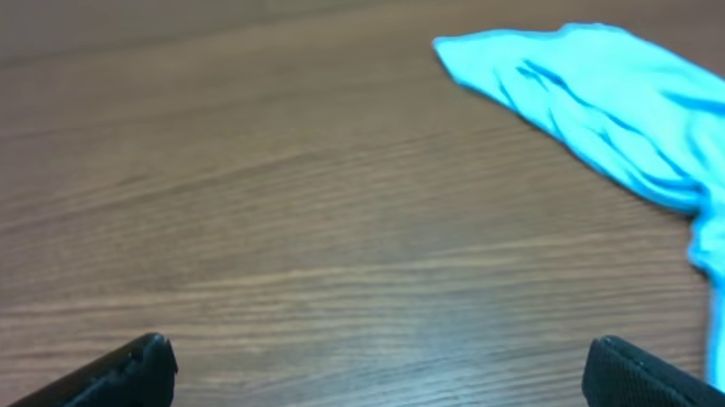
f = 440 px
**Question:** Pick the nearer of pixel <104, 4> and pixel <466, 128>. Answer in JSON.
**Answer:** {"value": "pixel <466, 128>"}

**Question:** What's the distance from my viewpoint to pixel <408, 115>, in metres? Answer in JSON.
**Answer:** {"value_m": 0.401}

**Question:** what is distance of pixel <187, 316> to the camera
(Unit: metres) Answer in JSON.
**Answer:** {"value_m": 0.301}

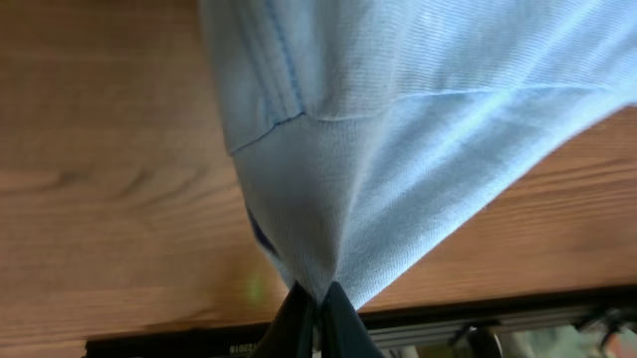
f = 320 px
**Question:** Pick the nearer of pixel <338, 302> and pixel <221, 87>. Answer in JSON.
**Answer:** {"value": "pixel <338, 302>"}

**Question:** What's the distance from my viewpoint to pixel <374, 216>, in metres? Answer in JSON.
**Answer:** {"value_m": 0.203}

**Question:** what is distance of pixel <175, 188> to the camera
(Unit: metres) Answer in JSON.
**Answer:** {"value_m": 0.188}

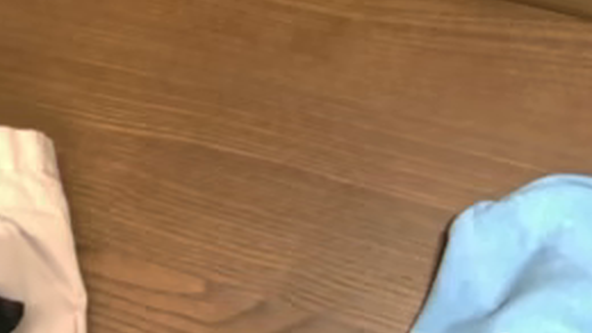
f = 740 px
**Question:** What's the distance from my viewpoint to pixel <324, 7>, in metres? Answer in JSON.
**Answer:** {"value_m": 0.541}

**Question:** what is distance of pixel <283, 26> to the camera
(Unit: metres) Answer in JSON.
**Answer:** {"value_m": 0.535}

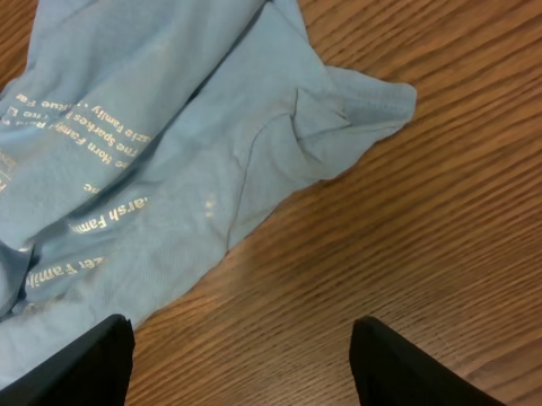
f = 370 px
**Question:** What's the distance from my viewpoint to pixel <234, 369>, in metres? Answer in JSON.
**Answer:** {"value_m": 0.216}

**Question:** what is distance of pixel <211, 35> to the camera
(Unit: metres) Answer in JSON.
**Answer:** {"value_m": 0.197}

